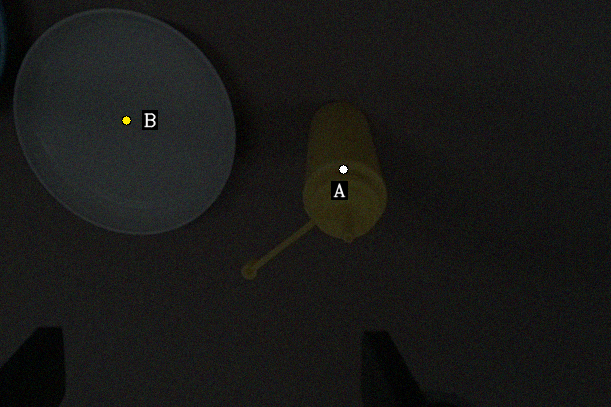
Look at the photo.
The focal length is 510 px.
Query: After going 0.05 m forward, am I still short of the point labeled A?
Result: Yes.
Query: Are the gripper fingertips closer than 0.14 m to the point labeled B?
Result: No.
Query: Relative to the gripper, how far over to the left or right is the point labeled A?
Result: About 0.064 m to the right.
